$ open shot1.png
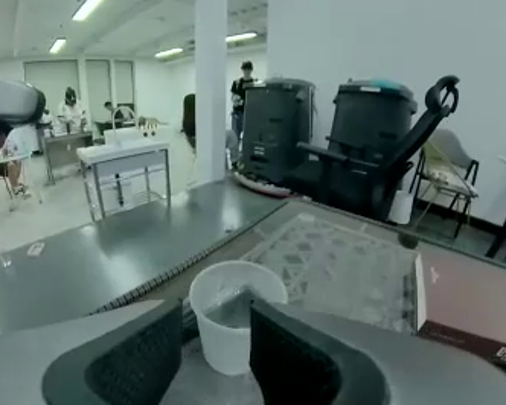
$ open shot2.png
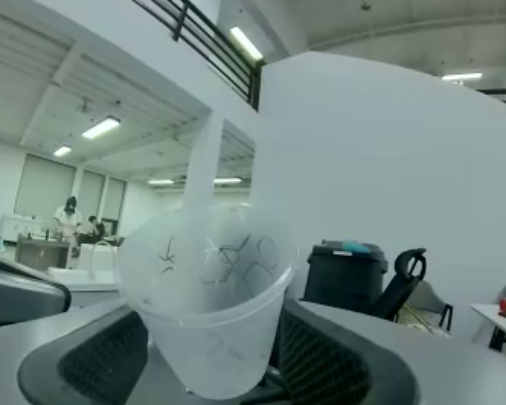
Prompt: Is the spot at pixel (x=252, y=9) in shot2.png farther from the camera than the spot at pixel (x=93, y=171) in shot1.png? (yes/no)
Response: yes

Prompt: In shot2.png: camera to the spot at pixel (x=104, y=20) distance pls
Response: approximately 124cm

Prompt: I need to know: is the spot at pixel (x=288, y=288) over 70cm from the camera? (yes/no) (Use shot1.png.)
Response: no

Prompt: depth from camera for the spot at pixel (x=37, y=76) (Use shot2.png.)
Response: approximately 179cm

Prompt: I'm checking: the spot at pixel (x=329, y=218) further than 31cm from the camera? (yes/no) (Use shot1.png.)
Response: yes

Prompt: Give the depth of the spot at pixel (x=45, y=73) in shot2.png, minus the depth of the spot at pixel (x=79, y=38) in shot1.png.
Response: -158cm

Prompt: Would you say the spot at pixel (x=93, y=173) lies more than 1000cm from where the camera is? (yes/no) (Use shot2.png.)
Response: no

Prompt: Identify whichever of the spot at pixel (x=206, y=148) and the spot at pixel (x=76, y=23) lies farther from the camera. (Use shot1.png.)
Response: the spot at pixel (x=76, y=23)

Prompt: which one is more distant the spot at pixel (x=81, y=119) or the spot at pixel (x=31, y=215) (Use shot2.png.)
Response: the spot at pixel (x=31, y=215)

